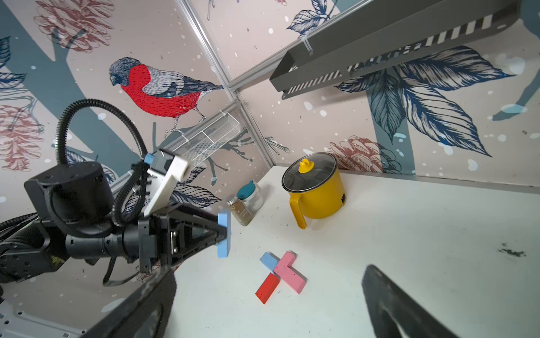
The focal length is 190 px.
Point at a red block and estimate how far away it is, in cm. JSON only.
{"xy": [269, 285], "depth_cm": 47.0}
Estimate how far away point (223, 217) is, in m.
0.28
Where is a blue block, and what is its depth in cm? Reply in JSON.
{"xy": [224, 216], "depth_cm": 27.5}
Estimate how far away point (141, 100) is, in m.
0.68
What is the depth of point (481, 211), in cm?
38.3
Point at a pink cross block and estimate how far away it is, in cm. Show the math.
Position in the image: (287, 275)
Edge pixels: (280, 260), (305, 283)
Size in the image = √((305 − 280)² + (283 − 260)²) = 34 px
True size ≈ 8.6 cm
Depth = focal length × true size ÷ size in the image = 190 × 8.6 ÷ 34 = 48.1 cm
